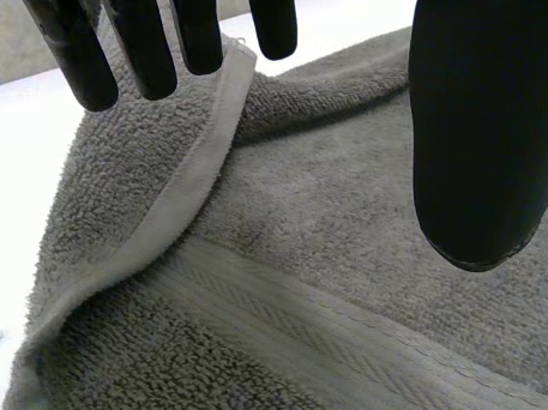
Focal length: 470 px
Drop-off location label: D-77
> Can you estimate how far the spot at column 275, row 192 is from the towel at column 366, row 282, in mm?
around 76 mm
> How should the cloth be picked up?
Pinch the raised hemmed edge gently and lift slowly so it doesn't slip or bunch up.
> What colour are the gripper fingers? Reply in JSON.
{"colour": "black"}
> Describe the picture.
Black gripper fingers hover over a rumpled grey terry towel with a woven band, lying on a white surface.
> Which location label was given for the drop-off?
D-77
